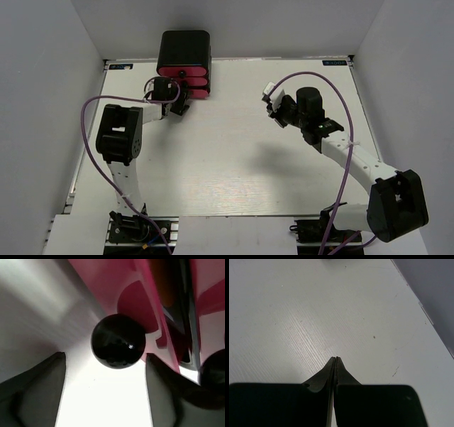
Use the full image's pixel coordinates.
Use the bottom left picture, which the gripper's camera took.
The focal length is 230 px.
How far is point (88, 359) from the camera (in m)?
0.178
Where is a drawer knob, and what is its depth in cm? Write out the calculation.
Location: (118, 340)
Endpoints: (91, 341), (145, 341)
Size in the image = 145 - 91 = 54 px
True size ~ 2.9 cm
Distance = focal length * true size / size in the image = 230 * 2.9 / 54 = 12.4 cm
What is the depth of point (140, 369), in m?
0.266
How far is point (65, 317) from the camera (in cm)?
14.0
